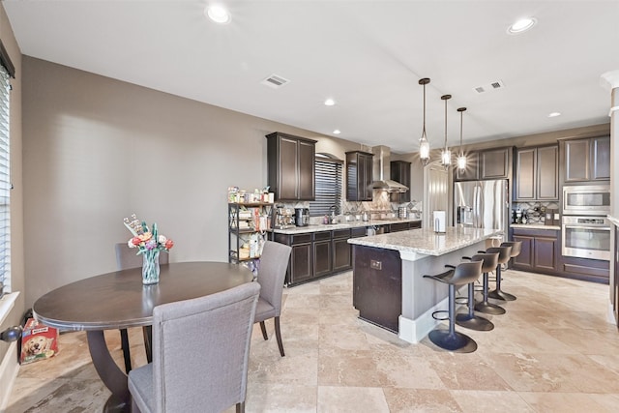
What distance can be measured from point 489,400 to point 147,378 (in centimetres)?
212

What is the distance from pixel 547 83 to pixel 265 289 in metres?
3.87

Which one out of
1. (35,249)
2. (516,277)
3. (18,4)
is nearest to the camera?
(18,4)

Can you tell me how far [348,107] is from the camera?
3.87 meters

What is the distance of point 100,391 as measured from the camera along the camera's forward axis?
1907 millimetres

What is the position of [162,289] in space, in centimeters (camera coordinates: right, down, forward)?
(-94, 53, 171)

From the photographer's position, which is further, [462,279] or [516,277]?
[516,277]

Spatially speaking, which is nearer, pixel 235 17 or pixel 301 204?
pixel 235 17

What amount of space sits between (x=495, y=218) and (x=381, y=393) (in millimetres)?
4735

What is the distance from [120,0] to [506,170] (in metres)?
6.25

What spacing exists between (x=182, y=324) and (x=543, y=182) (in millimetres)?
6312

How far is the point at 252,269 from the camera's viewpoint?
160 inches

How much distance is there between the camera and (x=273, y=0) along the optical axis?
183 centimetres

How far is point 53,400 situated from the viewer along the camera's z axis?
1.80 metres

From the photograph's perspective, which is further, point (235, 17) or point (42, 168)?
point (42, 168)

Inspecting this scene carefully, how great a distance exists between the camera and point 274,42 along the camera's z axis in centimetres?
230

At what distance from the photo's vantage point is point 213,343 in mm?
1156

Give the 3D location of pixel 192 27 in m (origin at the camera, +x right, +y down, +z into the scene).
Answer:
(-0.92, -1.42, 2.12)

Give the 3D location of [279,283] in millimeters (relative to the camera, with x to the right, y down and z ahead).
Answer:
(-262, 665, 2301)

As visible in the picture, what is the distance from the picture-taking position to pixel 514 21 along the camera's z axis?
2029 millimetres

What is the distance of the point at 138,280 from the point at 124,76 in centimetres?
236

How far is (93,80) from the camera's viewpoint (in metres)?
2.87

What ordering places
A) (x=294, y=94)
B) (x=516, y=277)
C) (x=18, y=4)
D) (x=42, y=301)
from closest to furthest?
(x=42, y=301), (x=18, y=4), (x=294, y=94), (x=516, y=277)
